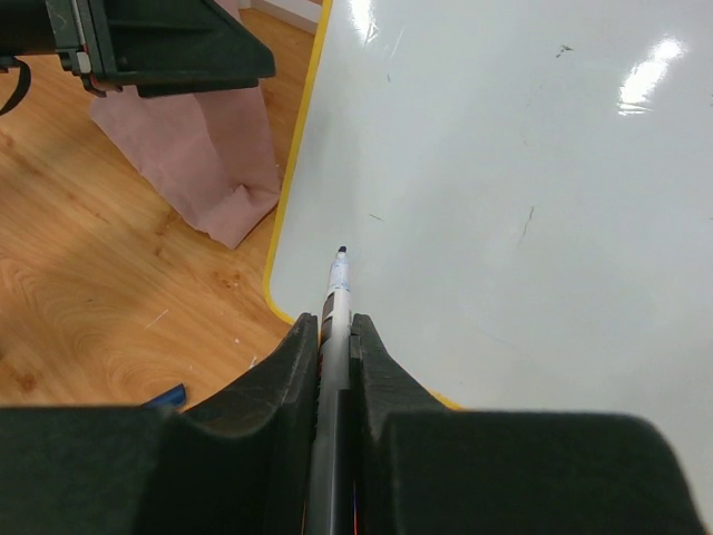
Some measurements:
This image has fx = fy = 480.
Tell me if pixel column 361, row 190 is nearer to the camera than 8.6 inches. no
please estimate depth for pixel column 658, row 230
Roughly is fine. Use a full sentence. The camera is separated from pixel column 658, row 230 by 10 inches.
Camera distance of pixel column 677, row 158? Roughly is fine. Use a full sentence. The distance from the camera to pixel column 677, row 158 comes out to 9 inches.
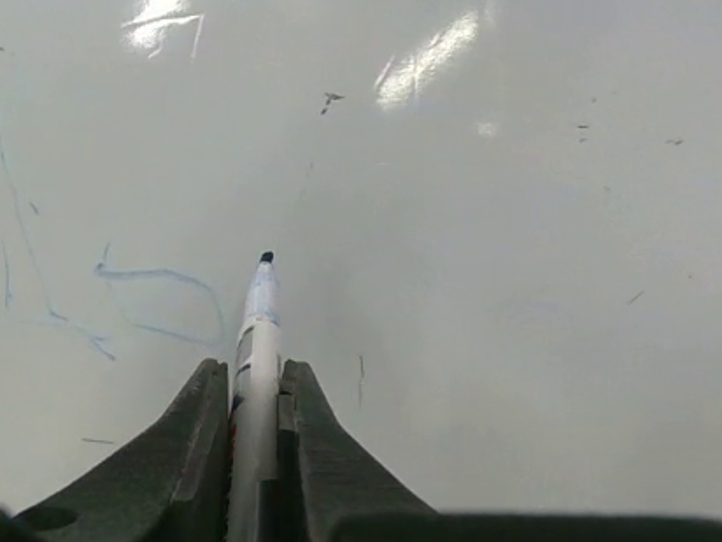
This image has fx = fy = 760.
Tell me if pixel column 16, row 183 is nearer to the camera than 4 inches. no
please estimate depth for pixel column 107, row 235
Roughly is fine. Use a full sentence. The camera is separated from pixel column 107, row 235 by 9 inches.
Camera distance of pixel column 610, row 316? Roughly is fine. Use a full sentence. The distance from the camera to pixel column 610, row 316 comes out to 10 inches.
